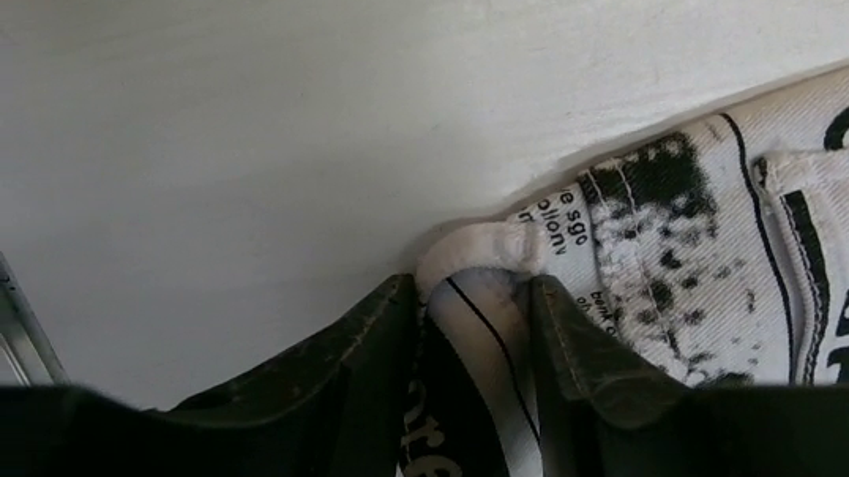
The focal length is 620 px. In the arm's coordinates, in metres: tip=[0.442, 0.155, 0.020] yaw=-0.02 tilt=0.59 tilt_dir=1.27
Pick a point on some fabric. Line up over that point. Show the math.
Fabric: pixel (674, 244)
Where the gripper would land: (470, 288)
Gap right in the image ≈ 0.047 m
Gap up in the image ≈ 0.012 m
Image right, in the arm's axes = (cos(yaw), sin(yaw)) = (cos(-0.02), sin(-0.02)) = (1.000, -0.020)
Image up, in the arm's axes = (-sin(yaw), cos(yaw)) = (0.020, 1.000)
Move = gap right * image right + gap up * image up = 0.047 * (1.000, -0.020) + 0.012 * (0.020, 1.000) = (0.047, 0.011) m
New position = tip + move = (0.442, 0.155) + (0.047, 0.011) = (0.489, 0.166) m
Distance to move = sqrt(0.047^2 + 0.011^2) = 0.048 m
Lined up already (within 0.02 m)? 0.048 >= 0.02, so no
